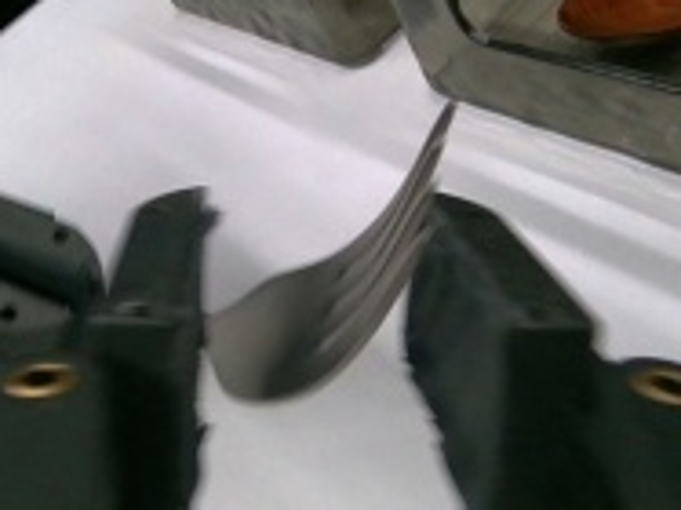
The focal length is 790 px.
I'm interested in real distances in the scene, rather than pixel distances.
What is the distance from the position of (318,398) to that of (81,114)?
0.218m

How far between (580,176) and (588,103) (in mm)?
21

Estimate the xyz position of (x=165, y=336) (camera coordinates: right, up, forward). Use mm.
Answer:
(-16, -7, 71)

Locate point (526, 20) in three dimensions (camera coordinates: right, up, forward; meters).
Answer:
(0.052, 0.068, 0.231)

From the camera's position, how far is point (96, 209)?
307mm

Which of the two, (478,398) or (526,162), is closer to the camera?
(478,398)

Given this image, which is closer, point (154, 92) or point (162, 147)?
point (162, 147)

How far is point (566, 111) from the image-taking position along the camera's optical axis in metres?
0.219

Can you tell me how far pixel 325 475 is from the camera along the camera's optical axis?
19.5 cm

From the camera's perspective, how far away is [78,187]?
0.322 meters

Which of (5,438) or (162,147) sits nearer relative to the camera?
(5,438)

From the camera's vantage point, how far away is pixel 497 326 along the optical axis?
0.253 feet

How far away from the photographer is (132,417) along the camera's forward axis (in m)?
0.072

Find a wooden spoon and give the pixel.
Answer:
(664,1)

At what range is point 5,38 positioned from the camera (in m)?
0.469

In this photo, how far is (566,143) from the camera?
22.9cm

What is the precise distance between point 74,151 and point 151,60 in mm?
59

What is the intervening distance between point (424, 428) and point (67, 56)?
12.35 inches
